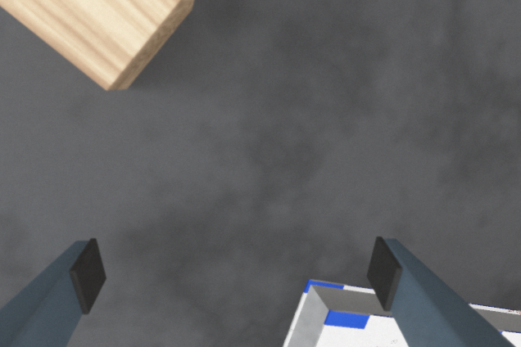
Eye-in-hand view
Is the gap between the fingertips and the block smaller than 4 cm? Reply YES or NO. NO
the point at x=418, y=243 or the point at x=130, y=99 closer to fingers point at x=130, y=99
